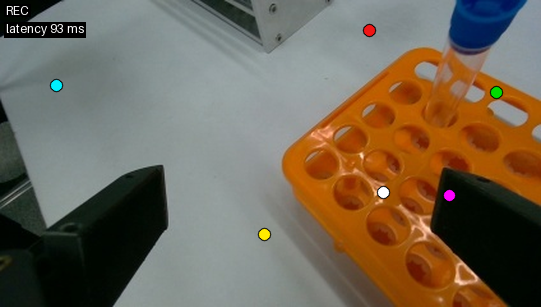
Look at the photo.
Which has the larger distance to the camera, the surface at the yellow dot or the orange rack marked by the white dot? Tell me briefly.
The surface at the yellow dot.
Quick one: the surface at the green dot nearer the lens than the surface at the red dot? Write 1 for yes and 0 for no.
1
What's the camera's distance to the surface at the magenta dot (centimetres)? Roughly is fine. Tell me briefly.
Roughly 8 centimetres from the viewpoint.
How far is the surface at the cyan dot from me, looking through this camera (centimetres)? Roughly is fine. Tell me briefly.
Roughly 32 centimetres.
